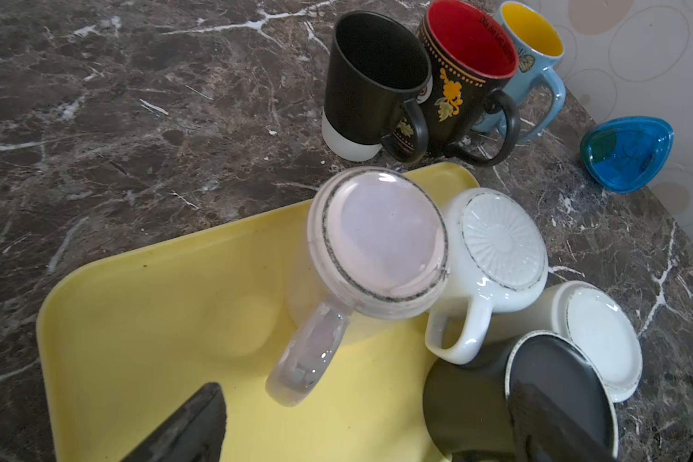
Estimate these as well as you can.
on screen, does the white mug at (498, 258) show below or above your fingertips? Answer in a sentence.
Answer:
The white mug at (498, 258) appears above the fingertips in the frame.
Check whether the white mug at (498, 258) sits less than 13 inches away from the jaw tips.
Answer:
yes
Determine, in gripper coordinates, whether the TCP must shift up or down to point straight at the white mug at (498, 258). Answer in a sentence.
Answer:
In the tool frame, pointing straight at the white mug at (498, 258) requires the gripper to move down.
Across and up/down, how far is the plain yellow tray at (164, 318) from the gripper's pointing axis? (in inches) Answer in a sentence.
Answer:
The gripper should go 5.5 inches to the left and 2.5 inches down.
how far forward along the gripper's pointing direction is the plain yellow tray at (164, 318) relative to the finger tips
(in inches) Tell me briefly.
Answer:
4.2 inches more.
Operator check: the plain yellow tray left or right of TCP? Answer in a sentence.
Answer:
That's left.
